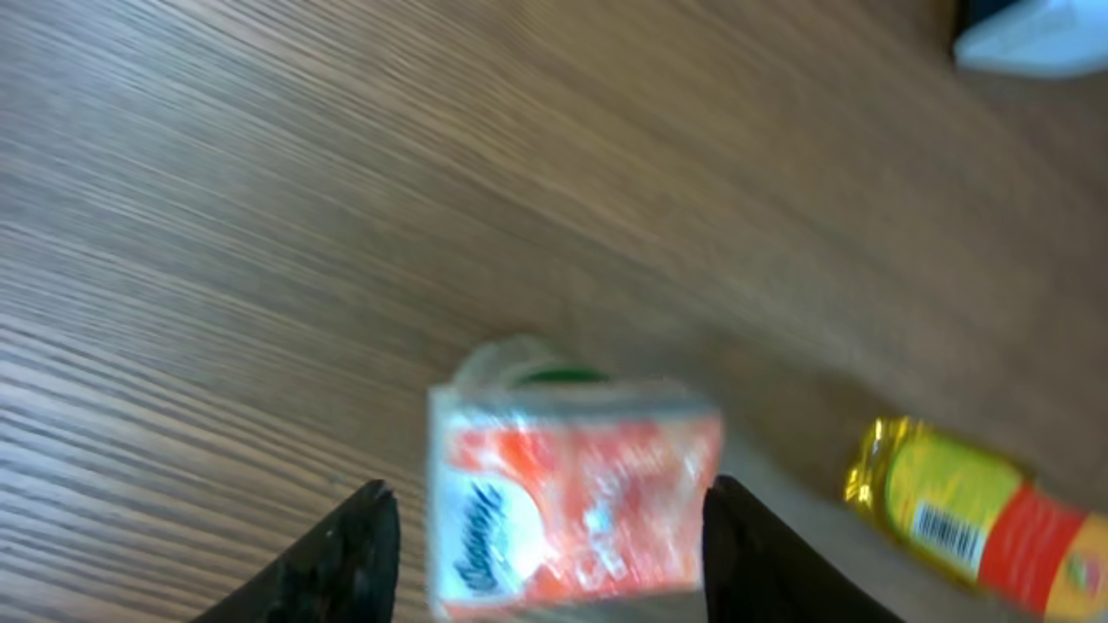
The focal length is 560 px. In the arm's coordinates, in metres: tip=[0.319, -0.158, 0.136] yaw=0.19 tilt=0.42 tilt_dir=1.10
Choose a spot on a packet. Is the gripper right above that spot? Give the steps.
Packet: at (944, 492)
Going straight down, the gripper lands at: (509, 438)
Offset right in the picture ≈ 0.209 m
Offset up in the picture ≈ -0.066 m
Picture right, in the arm's axes = (cos(yaw), sin(yaw)) = (cos(0.19), sin(0.19)) = (0.982, 0.189)
Picture up, in the arm's axes = (-sin(yaw), cos(yaw)) = (-0.189, 0.982)
Move = offset right × picture right + offset up × picture up = 0.209 × (0.982, 0.189) + (-0.066) × (-0.189, 0.982) = (0.218, -0.025) m
Goal = tip + move = (0.319, -0.158) + (0.218, -0.025) = (0.537, -0.183) m
Distance to move = √(0.218² + (-0.025)²) = 0.219 m
Lined up (within 0.02 m)? 0.219 ≥ 0.02, so no
